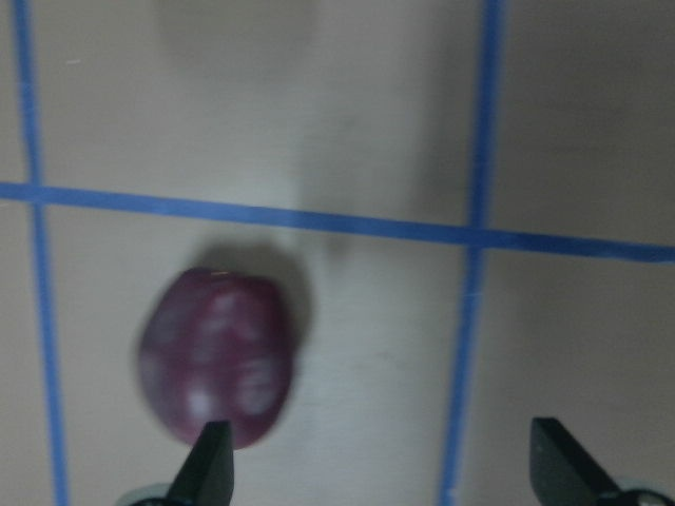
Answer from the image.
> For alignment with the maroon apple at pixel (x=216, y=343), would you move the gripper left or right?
left
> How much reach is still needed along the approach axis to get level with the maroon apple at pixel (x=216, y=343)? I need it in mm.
75mm
